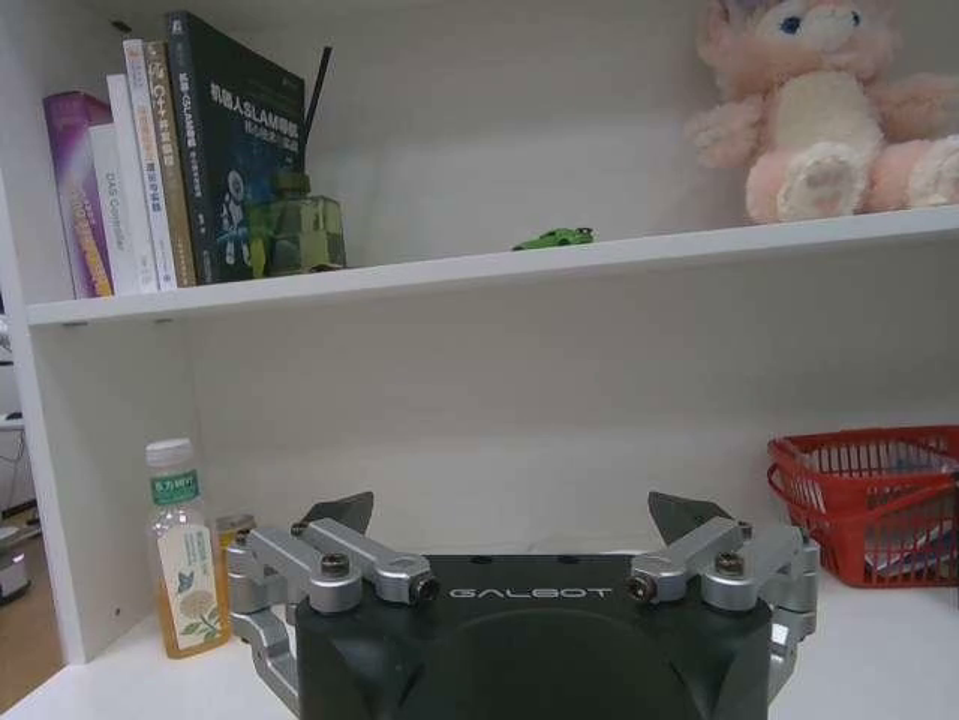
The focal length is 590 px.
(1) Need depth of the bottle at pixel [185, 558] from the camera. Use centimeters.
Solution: approx. 55.3 centimeters
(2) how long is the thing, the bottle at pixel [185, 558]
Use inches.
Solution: approx. 8.0 inches
